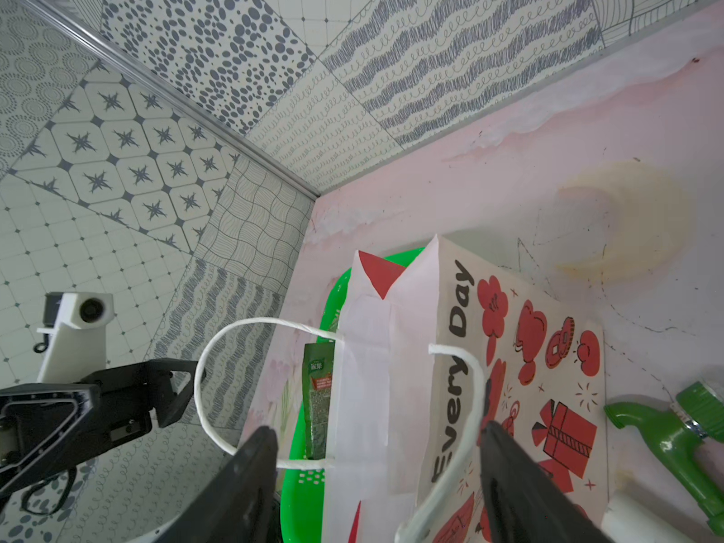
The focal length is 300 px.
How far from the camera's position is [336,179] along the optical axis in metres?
0.95

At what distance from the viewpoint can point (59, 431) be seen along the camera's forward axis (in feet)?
0.73

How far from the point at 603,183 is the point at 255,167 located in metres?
0.86

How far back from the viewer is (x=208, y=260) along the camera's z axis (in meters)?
0.82

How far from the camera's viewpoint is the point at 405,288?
7.30 inches

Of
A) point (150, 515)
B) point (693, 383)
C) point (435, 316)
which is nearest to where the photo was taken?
point (435, 316)

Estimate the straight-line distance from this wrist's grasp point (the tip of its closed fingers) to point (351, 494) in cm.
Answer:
11.8

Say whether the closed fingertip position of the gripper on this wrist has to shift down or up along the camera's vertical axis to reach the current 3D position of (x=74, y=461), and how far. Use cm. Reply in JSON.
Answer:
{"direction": "down", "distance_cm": 9.2}

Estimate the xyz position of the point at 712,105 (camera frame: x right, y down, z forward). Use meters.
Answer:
(0.386, -0.170, 0.313)

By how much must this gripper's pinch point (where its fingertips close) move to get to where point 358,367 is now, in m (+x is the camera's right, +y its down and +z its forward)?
(-0.007, 0.013, 0.117)

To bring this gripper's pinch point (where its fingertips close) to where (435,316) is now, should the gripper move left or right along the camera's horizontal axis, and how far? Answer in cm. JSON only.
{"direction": "right", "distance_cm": 3.5}

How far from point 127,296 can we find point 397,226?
24.30 inches

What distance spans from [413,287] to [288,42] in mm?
613

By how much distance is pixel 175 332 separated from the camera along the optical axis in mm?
752

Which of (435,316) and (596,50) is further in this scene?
(596,50)

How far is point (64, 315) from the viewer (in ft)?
0.92

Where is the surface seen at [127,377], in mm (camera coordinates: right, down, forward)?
(-233, 98, 314)

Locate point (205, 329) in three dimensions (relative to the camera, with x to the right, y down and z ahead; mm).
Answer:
(-399, 137, 797)

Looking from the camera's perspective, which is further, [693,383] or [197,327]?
[197,327]

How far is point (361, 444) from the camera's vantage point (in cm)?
19.4

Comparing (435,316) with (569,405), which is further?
(569,405)

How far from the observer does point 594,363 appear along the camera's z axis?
29.6 cm

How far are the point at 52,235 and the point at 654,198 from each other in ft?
3.25

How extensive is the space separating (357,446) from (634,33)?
2.080 feet

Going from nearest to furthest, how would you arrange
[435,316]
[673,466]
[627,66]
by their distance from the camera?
[435,316] < [673,466] < [627,66]

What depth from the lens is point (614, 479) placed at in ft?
0.88

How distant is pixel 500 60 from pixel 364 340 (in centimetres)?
54.2
